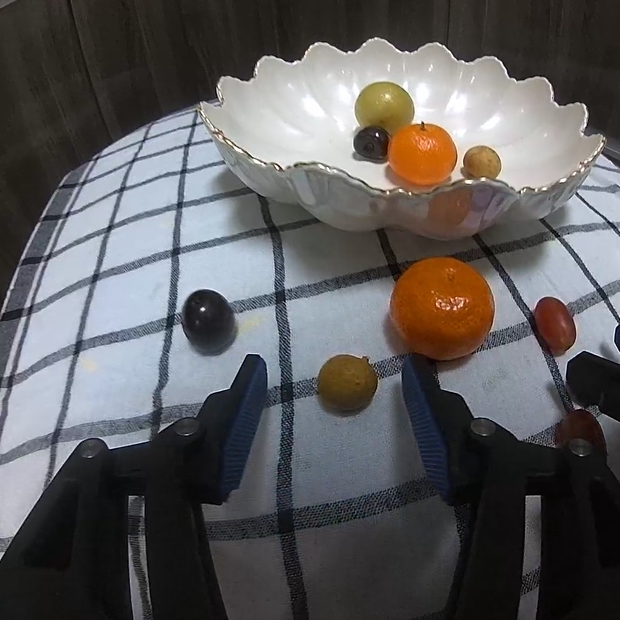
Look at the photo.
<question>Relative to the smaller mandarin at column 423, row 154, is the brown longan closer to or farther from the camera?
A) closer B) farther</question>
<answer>A</answer>
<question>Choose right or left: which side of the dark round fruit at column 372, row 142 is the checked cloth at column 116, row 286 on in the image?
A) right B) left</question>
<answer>B</answer>
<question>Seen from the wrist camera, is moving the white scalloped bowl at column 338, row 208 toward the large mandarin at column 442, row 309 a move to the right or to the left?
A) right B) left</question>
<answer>A</answer>
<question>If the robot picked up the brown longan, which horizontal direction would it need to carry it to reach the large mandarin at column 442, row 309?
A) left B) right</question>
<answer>B</answer>
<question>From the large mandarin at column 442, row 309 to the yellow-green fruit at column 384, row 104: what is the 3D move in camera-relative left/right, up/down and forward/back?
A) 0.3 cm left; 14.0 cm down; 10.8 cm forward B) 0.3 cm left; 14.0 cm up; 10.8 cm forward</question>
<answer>B</answer>
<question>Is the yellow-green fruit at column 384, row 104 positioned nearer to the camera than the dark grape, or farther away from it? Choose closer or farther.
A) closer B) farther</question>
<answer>B</answer>
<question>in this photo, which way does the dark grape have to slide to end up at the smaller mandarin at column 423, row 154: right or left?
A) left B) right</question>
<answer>B</answer>
